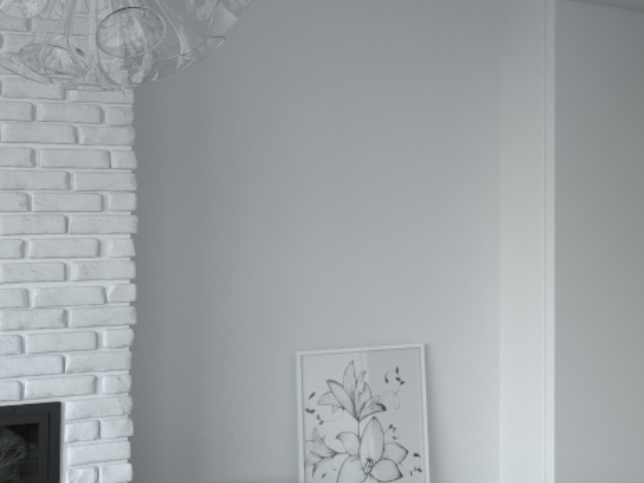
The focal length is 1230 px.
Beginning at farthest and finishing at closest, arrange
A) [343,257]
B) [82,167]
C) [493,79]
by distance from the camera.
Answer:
[493,79]
[343,257]
[82,167]

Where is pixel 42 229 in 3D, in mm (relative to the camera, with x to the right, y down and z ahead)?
(-925, -43, 4196)

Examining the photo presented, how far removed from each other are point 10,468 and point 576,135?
9.19ft

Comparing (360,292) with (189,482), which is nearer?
(189,482)

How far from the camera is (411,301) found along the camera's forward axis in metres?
5.57

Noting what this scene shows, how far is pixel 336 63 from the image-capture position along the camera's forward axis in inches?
211

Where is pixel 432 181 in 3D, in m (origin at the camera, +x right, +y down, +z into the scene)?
(0.50, -0.28, 5.61)

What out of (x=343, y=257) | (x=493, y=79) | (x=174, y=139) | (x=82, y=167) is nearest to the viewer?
(x=82, y=167)

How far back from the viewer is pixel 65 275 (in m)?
4.25

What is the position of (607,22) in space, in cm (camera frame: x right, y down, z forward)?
(132, -101, 556)

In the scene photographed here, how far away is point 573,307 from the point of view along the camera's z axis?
5505mm

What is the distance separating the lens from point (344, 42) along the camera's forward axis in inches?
212

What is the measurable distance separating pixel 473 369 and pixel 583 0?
1.78 metres

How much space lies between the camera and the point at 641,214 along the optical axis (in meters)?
5.68

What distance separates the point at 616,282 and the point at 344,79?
1568 millimetres

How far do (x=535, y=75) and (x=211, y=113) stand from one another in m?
1.51

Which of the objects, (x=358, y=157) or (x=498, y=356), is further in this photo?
(x=498, y=356)

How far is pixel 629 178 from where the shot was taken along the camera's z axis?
5.64 m

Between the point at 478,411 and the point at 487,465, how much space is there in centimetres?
26

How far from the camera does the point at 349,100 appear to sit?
5.40 metres

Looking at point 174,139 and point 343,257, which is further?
point 343,257

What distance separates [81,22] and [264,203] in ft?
4.21

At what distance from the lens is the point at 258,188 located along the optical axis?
5.21 metres
